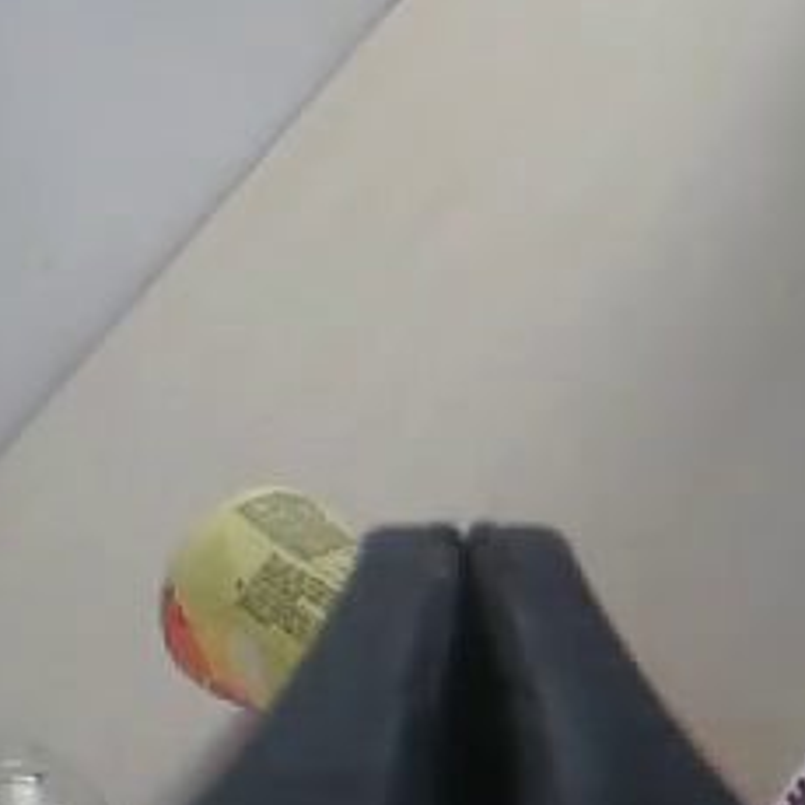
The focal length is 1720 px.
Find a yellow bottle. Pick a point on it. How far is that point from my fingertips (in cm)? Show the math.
Where the fingertips would meet: at (486, 650), depth ≈ 12.0 cm
Yellow bottle: at (257, 586), depth ≈ 49.0 cm
Forward = object depth - fingertip depth = 49.0 - 12.0 = 37.0 cm
Right of the fingertips ≈ -6.0 cm
Down from the fingertips ≈ 8.0 cm
Straight-line distance = sqrt(forward^2 + right^2 + down^2) = sqrt(37.0^2 + (-6.0)^2 + 8.0^2) = 38.3 cm
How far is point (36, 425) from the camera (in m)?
0.74
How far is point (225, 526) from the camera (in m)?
0.52
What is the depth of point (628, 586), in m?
0.50
